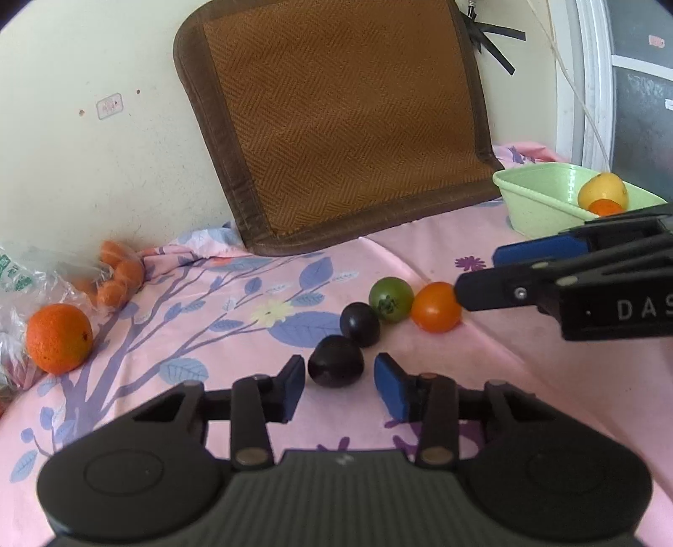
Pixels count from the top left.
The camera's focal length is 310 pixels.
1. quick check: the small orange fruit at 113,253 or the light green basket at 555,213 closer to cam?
The light green basket.
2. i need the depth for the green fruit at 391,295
About 18 centimetres from the camera.
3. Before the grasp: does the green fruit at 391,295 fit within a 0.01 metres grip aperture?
No
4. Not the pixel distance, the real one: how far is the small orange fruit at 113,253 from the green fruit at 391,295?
I get 31 centimetres.
